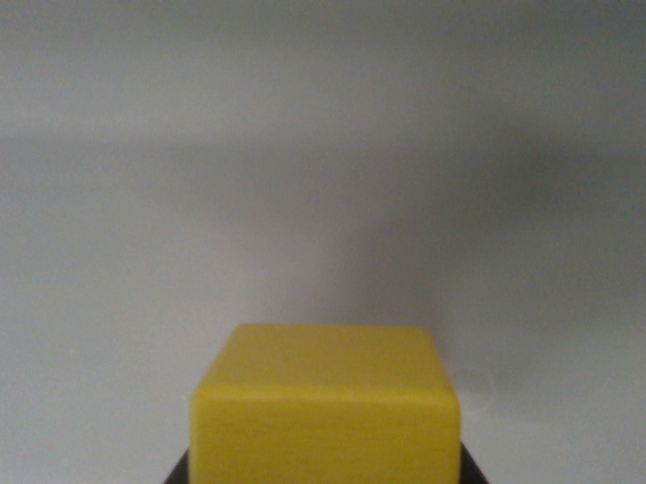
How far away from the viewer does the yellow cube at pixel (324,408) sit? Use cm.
roughly 9.6 cm
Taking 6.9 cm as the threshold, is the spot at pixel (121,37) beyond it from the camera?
yes
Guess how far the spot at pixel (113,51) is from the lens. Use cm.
roughly 16.4 cm
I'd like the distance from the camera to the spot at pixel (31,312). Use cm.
roughly 17.7 cm
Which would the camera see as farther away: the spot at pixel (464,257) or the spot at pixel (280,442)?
the spot at pixel (464,257)
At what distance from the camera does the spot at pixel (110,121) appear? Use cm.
roughly 16.7 cm
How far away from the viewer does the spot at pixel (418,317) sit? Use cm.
roughly 16.8 cm
